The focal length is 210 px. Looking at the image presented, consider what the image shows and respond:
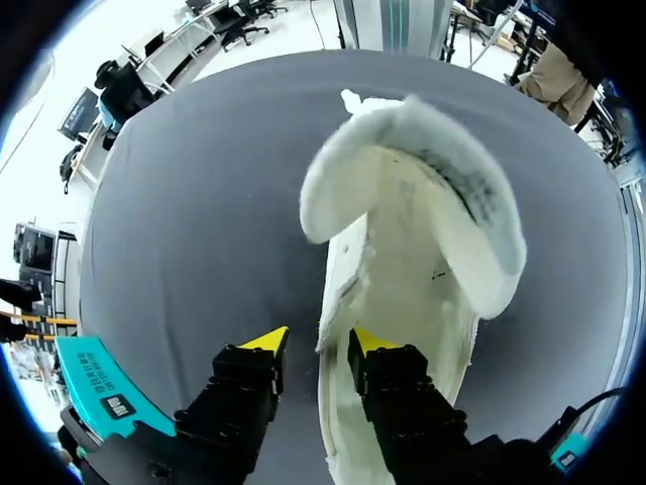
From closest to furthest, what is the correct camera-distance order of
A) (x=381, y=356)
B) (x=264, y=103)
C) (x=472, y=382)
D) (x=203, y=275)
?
1. (x=381, y=356)
2. (x=472, y=382)
3. (x=203, y=275)
4. (x=264, y=103)

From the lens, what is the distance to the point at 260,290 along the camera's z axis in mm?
193

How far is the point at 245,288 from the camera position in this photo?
19.6cm

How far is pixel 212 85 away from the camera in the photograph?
0.291 metres

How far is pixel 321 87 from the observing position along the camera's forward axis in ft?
0.751

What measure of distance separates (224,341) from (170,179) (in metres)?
0.248

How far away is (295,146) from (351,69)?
6.54 inches

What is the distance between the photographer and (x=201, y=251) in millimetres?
215

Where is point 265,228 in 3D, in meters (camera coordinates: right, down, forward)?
(-0.054, -0.018, 0.203)

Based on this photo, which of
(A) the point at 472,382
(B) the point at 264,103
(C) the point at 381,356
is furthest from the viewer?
(B) the point at 264,103

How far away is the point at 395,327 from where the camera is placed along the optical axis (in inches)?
5.47

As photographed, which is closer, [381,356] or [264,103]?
[381,356]

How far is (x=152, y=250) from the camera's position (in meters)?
0.236

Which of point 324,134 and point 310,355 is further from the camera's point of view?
point 324,134

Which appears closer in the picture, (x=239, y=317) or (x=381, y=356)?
(x=381, y=356)

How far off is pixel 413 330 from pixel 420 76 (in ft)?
1.065

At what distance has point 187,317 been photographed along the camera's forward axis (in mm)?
205

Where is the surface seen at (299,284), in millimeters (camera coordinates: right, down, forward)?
(-20, 33, 187)

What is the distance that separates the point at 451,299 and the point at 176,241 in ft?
0.994

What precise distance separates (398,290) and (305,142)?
0.580 feet

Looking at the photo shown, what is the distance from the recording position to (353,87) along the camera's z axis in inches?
8.65

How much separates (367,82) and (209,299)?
1.091 feet

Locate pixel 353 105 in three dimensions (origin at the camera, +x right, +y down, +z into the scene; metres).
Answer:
(0.038, -0.169, 0.211)
